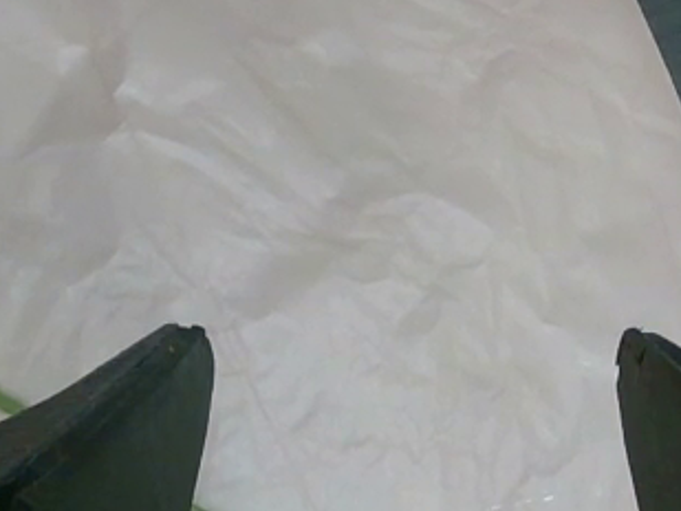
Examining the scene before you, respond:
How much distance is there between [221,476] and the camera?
1.063ft

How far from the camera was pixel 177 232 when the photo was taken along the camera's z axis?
33.1 cm

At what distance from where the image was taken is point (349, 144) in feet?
1.185

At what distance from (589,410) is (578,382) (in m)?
0.014

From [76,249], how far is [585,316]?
0.727 ft

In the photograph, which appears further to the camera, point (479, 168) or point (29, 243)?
point (479, 168)

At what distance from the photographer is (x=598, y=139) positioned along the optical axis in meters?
0.410

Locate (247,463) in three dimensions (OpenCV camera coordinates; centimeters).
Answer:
(-3.4, 7.7, 32.8)

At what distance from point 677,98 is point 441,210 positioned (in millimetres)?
157

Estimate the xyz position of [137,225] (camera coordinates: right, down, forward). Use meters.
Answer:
(-0.073, -0.011, 0.326)

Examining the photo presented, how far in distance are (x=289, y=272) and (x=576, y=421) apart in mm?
148

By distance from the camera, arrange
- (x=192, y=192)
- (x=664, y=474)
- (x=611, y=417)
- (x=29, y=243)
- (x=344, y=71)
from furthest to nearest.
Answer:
(x=611, y=417) → (x=344, y=71) → (x=192, y=192) → (x=29, y=243) → (x=664, y=474)

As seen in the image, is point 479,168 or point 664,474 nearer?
point 664,474

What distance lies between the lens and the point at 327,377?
1.129ft

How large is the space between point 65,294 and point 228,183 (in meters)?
0.072

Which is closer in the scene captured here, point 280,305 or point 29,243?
point 29,243

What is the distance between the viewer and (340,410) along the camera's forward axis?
0.344m

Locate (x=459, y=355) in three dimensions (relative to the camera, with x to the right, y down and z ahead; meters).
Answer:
(0.051, 0.043, 0.366)

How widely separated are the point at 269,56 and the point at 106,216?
0.303 ft

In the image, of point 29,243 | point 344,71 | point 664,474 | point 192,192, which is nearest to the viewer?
point 664,474

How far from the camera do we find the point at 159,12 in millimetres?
340

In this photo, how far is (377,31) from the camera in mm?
373

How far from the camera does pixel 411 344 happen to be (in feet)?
1.177
